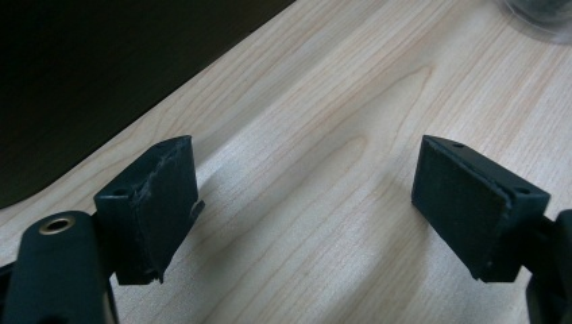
Between pixel column 57, row 141 and pixel column 390, row 57, the more distant from the lens is pixel column 390, row 57.
The distance from the camera to pixel column 128, row 272 comes out to 65 mm.
Seen from the camera, pixel column 506, row 189 lies at a depth of 61 mm.
Between pixel column 390, row 57 and pixel column 261, row 293, the distance is 110 mm.
From where the picture was taken, pixel column 261, row 293 is about 90 mm away.
The scene depth at pixel column 444, row 110 is 119 mm.
